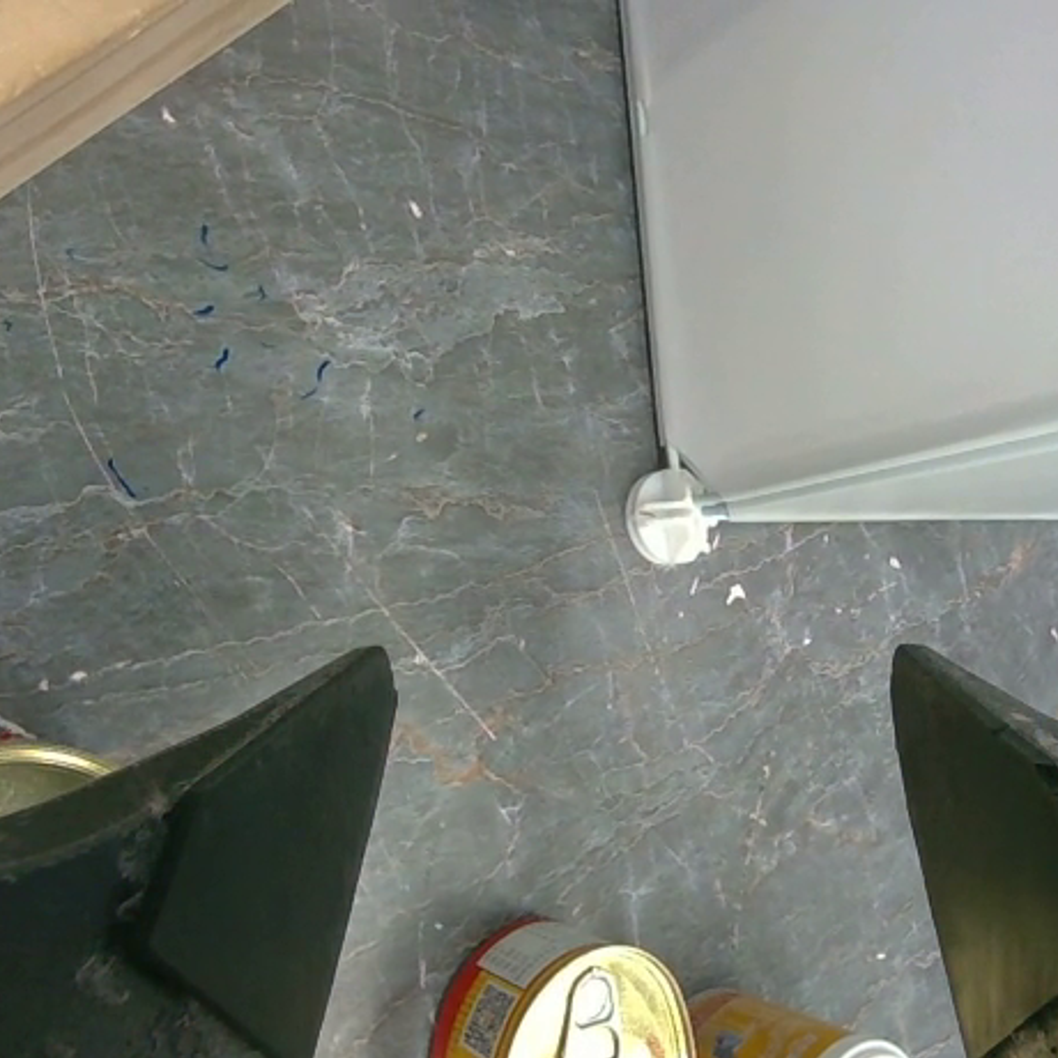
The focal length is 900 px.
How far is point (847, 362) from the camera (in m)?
0.27
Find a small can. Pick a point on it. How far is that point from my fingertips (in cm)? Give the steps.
Where the fingertips would meet: pixel (636, 666), depth ≈ 14.9 cm
Small can: pixel (553, 1017), depth ≈ 24.1 cm
Forward = object depth - fingertip depth = 24.1 - 14.9 = 9.2 cm
Right of the fingertips ≈ -2.4 cm
Down from the fingertips ≈ 10.7 cm
Straight-line distance = √(forward² + right² + down²) = √(9.2² + (-2.4)² + 10.7²) = 14.3 cm
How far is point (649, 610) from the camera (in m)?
0.33
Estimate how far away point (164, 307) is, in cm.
23.7
